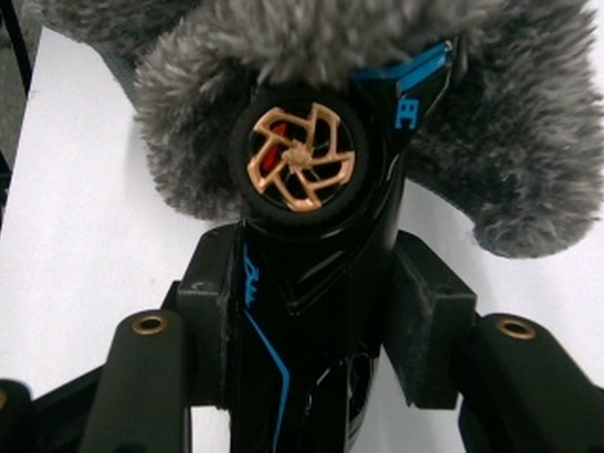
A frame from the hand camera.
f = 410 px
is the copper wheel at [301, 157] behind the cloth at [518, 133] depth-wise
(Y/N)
N.
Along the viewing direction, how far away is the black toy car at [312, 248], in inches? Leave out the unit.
2.8
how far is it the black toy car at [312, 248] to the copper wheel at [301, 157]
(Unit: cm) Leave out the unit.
1.5
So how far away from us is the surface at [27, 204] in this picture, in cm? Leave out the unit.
17.6
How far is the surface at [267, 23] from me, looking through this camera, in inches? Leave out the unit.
2.6
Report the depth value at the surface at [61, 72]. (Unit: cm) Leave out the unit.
20.8
